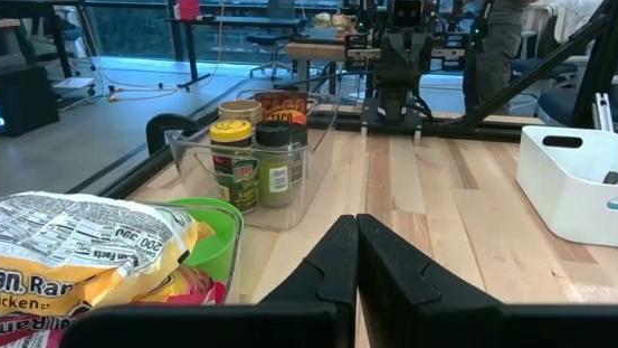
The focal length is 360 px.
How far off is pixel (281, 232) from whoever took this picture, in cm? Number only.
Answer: 43.4
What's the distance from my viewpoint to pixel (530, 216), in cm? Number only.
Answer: 46.1
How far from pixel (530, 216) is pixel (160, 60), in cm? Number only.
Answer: 513.1
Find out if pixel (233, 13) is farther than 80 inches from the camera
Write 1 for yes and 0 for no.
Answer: 1
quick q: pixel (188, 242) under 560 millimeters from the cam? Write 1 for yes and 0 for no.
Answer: 1
